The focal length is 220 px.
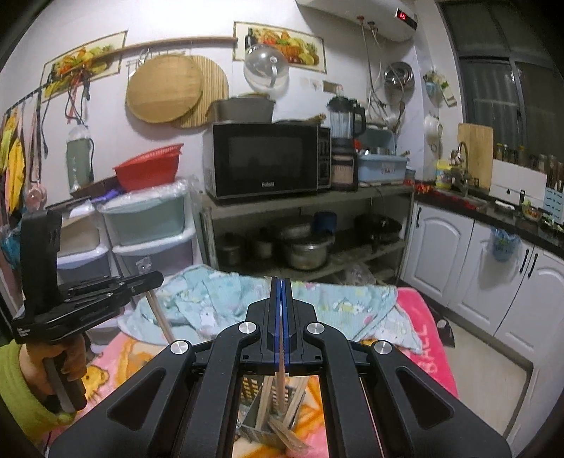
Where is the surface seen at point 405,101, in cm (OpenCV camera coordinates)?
(96.0, -98.9, 122.4)

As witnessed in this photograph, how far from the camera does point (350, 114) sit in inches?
33.59

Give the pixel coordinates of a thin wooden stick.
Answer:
[281,380]

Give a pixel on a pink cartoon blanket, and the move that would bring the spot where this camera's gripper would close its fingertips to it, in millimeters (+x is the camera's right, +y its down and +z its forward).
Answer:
(422, 338), offset (340, 220, 257)

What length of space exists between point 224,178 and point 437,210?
3.808 ft

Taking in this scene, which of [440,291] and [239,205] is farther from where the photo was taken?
[440,291]

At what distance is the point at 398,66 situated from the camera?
1.05 metres

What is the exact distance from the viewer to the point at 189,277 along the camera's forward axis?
25.48 inches

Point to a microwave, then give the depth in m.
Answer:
[268,159], 0.728 m

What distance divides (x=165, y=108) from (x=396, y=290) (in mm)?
1156

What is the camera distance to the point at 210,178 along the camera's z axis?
785 mm

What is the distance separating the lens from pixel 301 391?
8.56 inches

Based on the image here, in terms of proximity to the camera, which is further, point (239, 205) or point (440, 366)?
point (239, 205)

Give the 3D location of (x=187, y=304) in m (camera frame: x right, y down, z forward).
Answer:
(-0.233, 0.186, 0.491)

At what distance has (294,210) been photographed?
4.120 feet

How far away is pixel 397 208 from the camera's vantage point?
4.235 ft

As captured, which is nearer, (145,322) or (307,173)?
(145,322)

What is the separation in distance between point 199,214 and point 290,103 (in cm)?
79.8

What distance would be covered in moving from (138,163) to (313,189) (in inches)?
25.71

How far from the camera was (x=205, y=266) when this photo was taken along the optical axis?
720 mm
